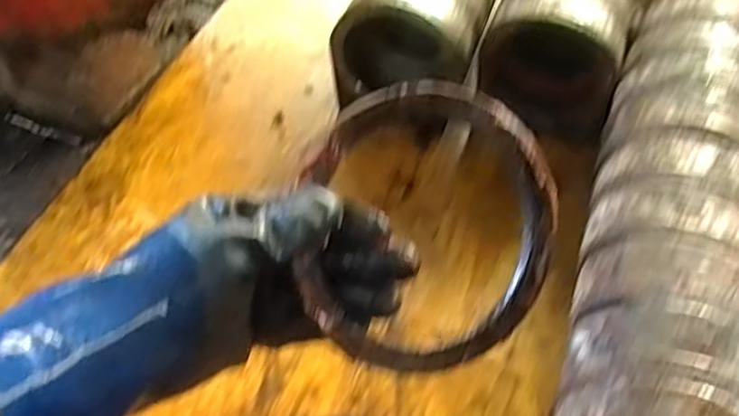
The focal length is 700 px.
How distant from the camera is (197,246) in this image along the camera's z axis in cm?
32.3

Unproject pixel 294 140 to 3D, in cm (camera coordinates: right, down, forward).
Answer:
(-12.3, -11.0, 114.5)

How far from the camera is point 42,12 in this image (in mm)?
958

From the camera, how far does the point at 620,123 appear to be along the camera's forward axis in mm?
961

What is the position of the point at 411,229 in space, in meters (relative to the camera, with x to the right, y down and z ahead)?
(0.064, 0.032, 1.072)

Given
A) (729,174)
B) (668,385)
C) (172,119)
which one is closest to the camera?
(668,385)

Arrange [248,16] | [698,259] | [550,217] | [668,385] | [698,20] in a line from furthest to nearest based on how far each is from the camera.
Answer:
1. [248,16]
2. [698,20]
3. [698,259]
4. [668,385]
5. [550,217]

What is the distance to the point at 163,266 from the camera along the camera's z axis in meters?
0.321

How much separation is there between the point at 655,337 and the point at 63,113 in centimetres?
91.4

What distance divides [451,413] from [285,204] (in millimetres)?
606

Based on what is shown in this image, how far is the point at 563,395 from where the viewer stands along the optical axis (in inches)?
28.83

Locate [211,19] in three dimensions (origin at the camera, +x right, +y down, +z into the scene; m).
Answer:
(-0.301, -0.359, 1.340)

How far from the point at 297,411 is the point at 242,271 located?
576mm

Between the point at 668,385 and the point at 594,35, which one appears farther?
the point at 594,35

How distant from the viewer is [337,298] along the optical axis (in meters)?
0.376

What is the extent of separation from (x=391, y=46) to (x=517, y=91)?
300 mm

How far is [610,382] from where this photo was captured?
2.246 feet

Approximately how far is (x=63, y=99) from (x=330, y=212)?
909 millimetres

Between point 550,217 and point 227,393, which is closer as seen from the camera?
point 550,217

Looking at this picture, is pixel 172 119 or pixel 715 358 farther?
pixel 172 119

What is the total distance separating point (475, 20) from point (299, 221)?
2.717 ft

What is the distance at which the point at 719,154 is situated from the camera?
0.853 m

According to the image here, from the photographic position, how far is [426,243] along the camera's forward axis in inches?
41.63
